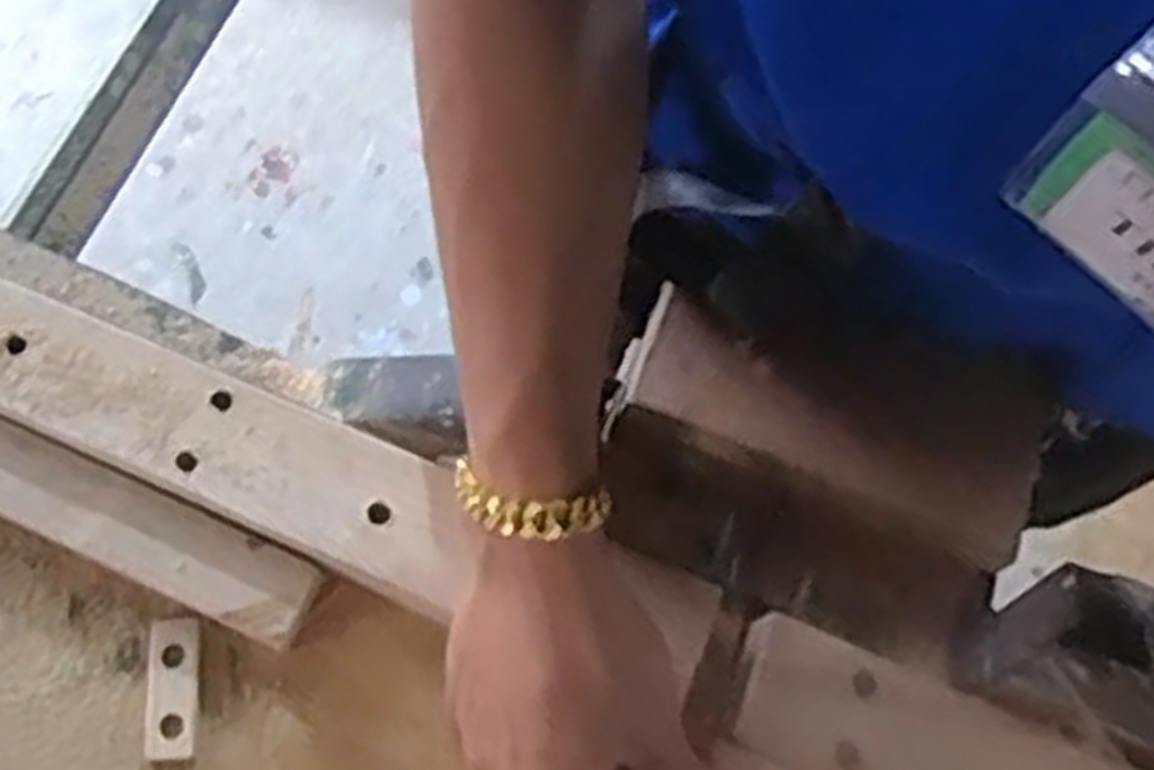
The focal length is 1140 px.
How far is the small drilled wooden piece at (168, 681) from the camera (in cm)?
44.2
